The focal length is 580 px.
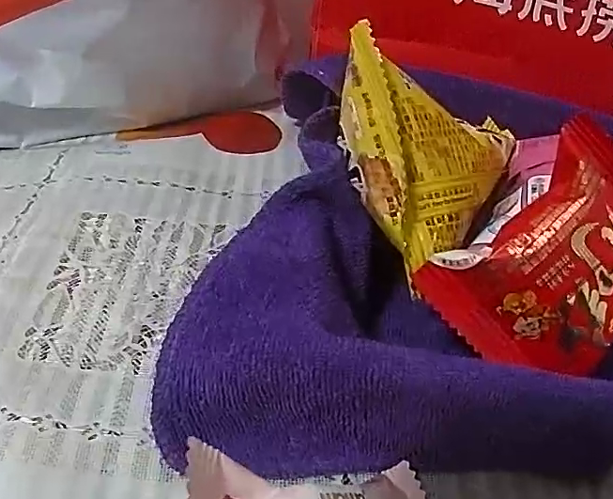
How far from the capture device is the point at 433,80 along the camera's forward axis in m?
0.285

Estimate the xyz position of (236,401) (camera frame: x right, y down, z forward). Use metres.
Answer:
(-0.016, 0.034, 0.126)

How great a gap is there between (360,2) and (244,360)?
8.50 inches

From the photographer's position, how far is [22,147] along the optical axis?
264 millimetres

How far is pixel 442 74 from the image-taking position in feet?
0.936

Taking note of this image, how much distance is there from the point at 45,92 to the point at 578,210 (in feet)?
0.763

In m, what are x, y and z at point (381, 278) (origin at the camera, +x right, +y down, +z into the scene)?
(0.024, 0.009, 0.182)

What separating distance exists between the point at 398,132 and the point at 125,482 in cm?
11.1

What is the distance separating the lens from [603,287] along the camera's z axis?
13.1 centimetres

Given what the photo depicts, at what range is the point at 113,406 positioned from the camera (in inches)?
5.85

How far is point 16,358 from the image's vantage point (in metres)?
0.158

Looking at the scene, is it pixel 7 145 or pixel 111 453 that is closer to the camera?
pixel 111 453

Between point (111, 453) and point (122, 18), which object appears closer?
point (111, 453)

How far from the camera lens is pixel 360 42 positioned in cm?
14.4

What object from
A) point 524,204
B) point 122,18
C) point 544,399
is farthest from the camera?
point 122,18

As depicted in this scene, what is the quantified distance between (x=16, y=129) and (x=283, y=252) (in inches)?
7.64

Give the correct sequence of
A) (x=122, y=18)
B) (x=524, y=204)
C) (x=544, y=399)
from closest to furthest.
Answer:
(x=544, y=399), (x=524, y=204), (x=122, y=18)

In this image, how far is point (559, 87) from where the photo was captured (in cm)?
28.6

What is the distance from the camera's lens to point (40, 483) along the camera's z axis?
12.7cm

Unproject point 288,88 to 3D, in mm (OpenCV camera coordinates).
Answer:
(-9, -81, 281)

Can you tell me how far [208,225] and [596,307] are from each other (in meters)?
0.142

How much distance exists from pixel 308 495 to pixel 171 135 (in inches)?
8.32

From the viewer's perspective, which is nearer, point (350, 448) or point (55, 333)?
point (350, 448)
